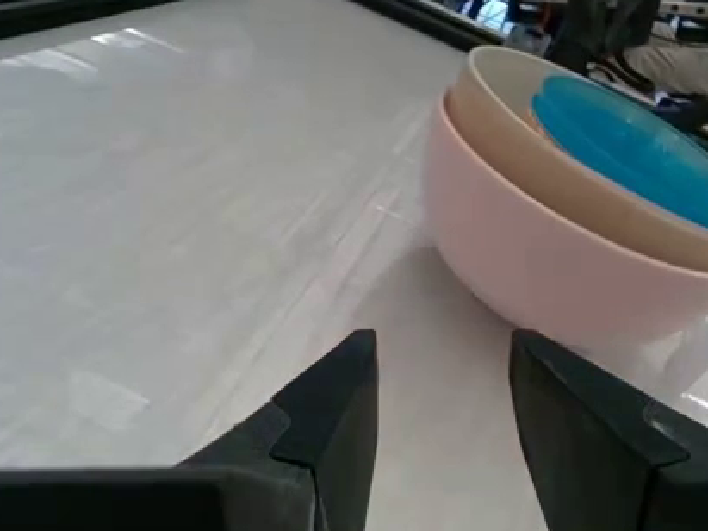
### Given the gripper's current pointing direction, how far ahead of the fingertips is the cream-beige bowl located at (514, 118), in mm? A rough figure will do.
144 mm

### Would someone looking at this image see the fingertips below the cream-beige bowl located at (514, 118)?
yes

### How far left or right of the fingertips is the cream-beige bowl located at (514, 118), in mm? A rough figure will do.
right 40 mm

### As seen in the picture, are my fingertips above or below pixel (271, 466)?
above

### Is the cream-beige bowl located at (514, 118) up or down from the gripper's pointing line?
up

